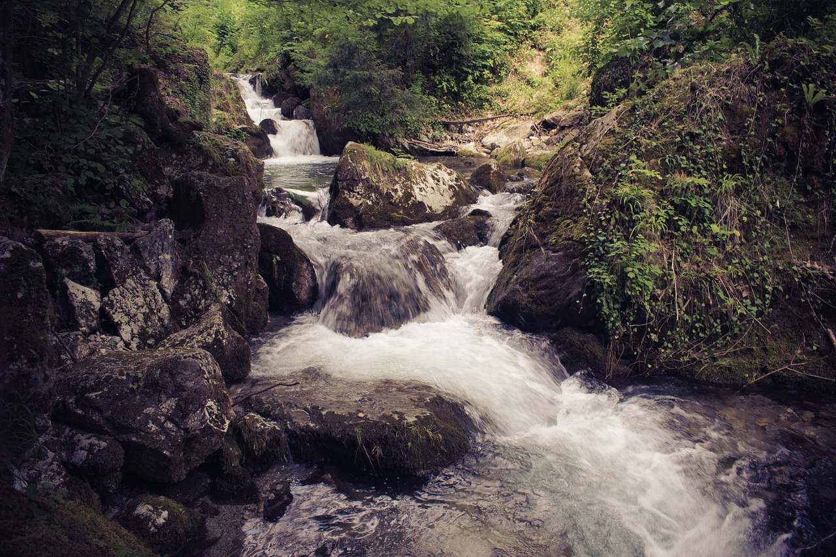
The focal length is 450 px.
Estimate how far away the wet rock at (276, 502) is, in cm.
354.3
